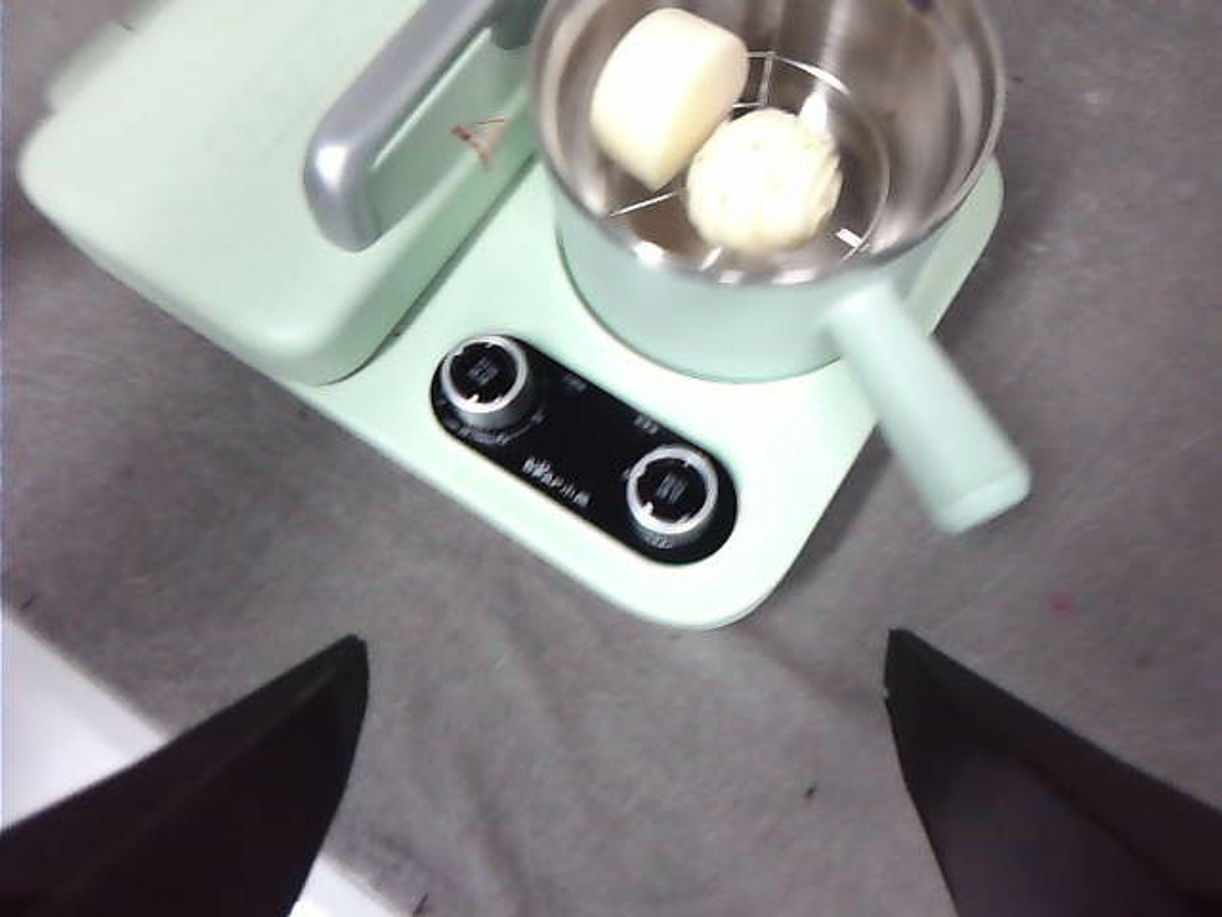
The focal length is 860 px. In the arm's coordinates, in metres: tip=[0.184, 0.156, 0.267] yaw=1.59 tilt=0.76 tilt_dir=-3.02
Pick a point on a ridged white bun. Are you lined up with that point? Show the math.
Ridged white bun: at (764, 182)
Where the gripper would land, going straight down: (683, 755)
Error right in the image ≈ 0.034 m
Error up in the image ≈ 0.178 m
Image right, in the arm's axes = (cos(yaw), sin(yaw)) = (cos(1.59), sin(1.59)) = (-0.019, 1.000)
Image up, in the arm's axes = (-sin(yaw), cos(yaw)) = (-1.000, -0.019)
Move = error right * image right + error up * image up = 0.034 * (-0.019, 1.000) + 0.178 * (-1.000, -0.019) = (-0.179, 0.031) m
New position = tip + move = (0.184, 0.156) + (-0.179, 0.031) = (0.005, 0.187) m
Length of the move = sqrt((-0.179)^2 + 0.031^2) = 0.182 m
Lined up (within 0.02 m)? 0.182 >= 0.02, so no
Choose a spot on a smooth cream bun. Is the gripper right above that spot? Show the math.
Smooth cream bun: at (667, 94)
Where the gripper would land, going straight down: (683, 755)
Error right in the image ≈ 0.002 m
Error up in the image ≈ 0.209 m
Image right, in the arm's axes = (cos(yaw), sin(yaw)) = (cos(1.59), sin(1.59)) = (-0.019, 1.000)
Image up, in the arm's axes = (-sin(yaw), cos(yaw)) = (-1.000, -0.019)
Move = error right * image right + error up * image up = 0.002 * (-0.019, 1.000) + 0.209 * (-1.000, -0.019) = (-0.209, -0.002) m
New position = tip + move = (0.184, 0.156) + (-0.209, -0.002) = (-0.025, 0.154) m
Length of the move = sqrt((-0.209)^2 + (-0.002)^2) = 0.209 m
Lined up (within 0.02 m)? 0.209 >= 0.02, so no
